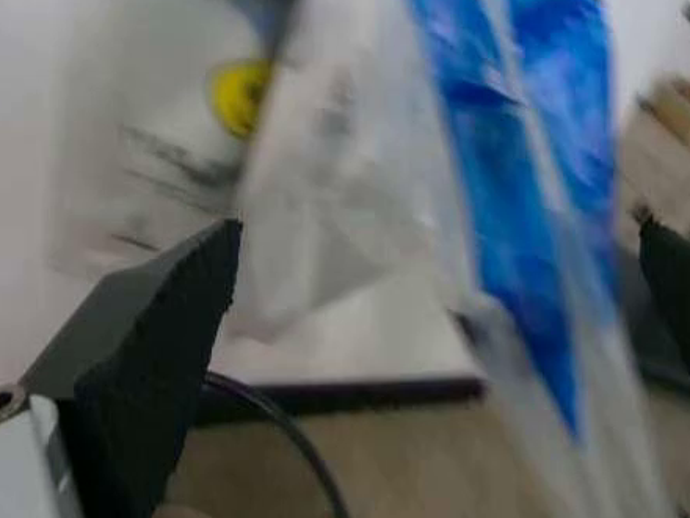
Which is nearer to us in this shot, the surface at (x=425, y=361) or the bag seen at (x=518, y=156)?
The closer one is the bag seen at (x=518, y=156).

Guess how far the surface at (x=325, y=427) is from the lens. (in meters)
Around 0.748 meters.

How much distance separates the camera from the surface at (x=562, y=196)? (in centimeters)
Somewhere near 22.5 centimeters.

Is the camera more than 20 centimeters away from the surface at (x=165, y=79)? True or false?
True

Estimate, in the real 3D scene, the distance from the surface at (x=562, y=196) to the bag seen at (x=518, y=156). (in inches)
approx 1.0 inches

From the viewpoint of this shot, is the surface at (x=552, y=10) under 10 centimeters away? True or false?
False

